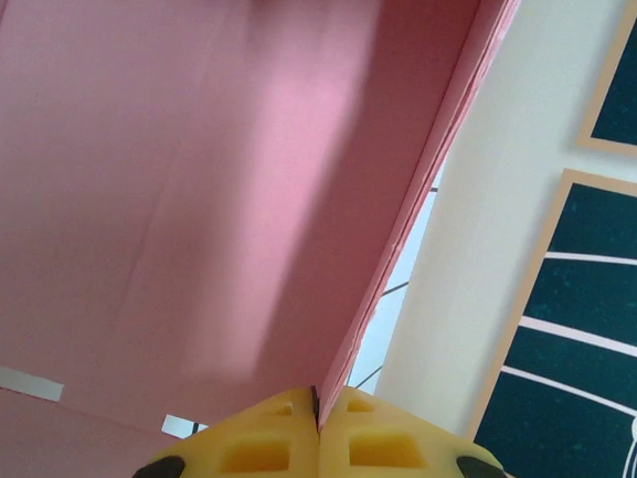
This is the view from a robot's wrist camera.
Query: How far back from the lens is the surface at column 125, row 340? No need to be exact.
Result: 10 cm
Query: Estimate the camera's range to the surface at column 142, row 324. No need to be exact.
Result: 10 cm
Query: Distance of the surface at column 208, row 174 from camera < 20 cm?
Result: yes
